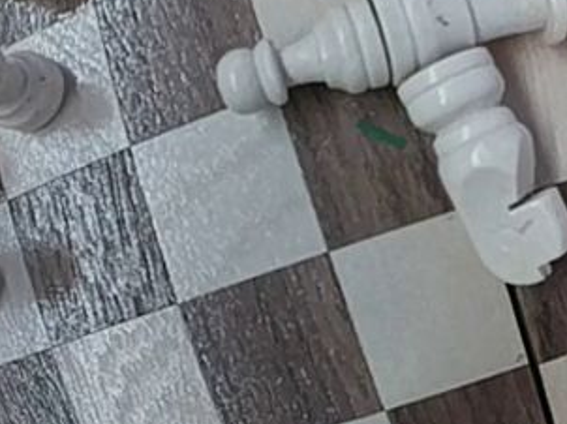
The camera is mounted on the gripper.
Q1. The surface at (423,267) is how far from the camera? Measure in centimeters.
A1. 11.0

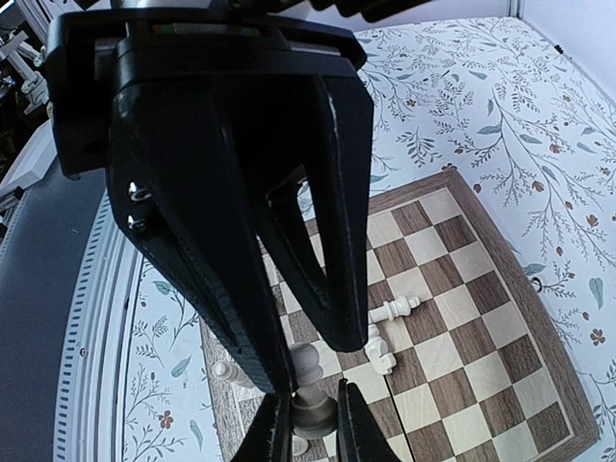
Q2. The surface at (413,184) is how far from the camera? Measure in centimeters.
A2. 30.9

